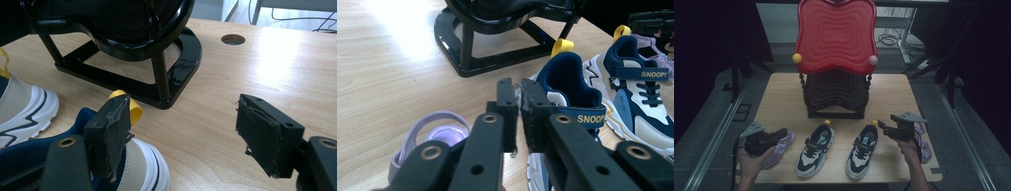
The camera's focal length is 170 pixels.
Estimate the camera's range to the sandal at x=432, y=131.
20.6 centimetres
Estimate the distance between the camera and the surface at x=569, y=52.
22.0 centimetres
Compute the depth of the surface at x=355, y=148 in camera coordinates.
18.5 centimetres
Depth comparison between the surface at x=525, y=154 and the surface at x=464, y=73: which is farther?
The surface at x=464, y=73
